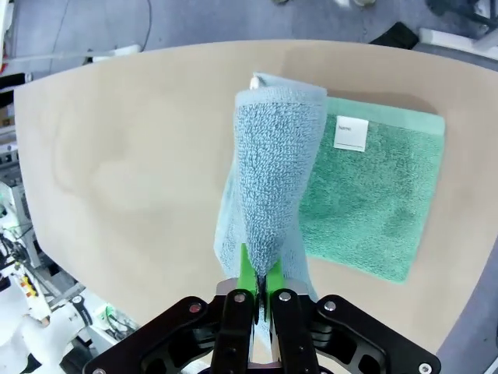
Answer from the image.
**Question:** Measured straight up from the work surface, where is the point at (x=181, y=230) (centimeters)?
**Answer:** 0.0

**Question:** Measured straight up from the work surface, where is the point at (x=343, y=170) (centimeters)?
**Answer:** 2.3

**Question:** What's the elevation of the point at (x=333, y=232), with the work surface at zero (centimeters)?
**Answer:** 2.9

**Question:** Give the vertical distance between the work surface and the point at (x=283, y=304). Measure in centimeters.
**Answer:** 23.0

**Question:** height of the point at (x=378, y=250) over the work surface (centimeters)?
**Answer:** 2.8

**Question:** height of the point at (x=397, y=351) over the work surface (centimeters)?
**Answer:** 24.0

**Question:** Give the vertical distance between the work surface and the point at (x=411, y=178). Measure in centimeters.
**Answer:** 2.7

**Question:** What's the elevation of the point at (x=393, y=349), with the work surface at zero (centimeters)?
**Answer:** 23.9

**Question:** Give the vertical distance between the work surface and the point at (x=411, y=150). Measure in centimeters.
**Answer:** 2.6

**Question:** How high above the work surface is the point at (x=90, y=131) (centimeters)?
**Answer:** 0.0

